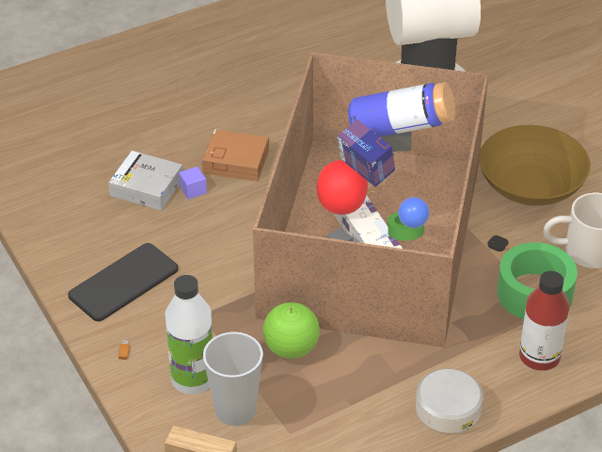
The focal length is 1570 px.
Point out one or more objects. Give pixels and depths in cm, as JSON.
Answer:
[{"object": "bowl", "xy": [534, 164], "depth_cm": 236.3}, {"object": "key", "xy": [499, 243], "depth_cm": 224.4}]

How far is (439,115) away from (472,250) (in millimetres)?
209

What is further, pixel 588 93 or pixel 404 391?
pixel 588 93

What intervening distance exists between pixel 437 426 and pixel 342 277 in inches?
9.04

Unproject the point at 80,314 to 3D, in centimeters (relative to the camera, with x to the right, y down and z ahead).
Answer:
(-30.2, 12.2, 214.9)

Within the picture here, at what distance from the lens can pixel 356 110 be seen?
2.200 metres

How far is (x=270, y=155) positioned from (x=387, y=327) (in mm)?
408

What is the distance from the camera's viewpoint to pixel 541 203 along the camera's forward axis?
7.421 feet

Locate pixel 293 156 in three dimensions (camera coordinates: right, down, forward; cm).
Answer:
(-1.0, -9.9, 224.4)

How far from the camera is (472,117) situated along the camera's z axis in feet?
7.574

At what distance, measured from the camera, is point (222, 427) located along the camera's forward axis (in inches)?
79.02

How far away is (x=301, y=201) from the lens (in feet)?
7.566

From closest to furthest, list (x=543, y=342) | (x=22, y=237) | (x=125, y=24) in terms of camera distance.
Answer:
(x=543, y=342) → (x=22, y=237) → (x=125, y=24)

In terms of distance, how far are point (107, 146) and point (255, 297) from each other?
0.431 metres

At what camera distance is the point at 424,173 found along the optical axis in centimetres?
235.0

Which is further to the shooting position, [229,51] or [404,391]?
[229,51]

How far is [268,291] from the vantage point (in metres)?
2.099

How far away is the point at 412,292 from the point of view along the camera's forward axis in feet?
6.706
